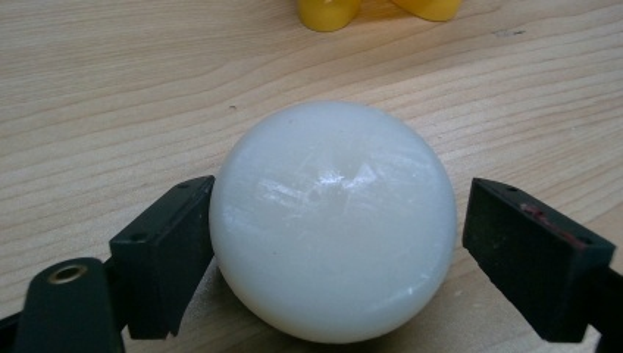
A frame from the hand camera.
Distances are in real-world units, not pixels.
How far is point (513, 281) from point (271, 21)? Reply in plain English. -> 15.2 centimeters
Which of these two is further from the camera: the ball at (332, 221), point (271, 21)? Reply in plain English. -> The more distant is point (271, 21).
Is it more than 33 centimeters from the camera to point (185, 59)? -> no
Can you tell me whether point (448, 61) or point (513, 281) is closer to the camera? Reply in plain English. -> Point (513, 281) is nearer.
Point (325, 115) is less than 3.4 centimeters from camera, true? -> no
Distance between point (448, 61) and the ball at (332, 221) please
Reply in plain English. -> approx 12.4 centimeters
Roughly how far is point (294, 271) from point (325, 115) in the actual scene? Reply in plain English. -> I get 4.0 centimeters.
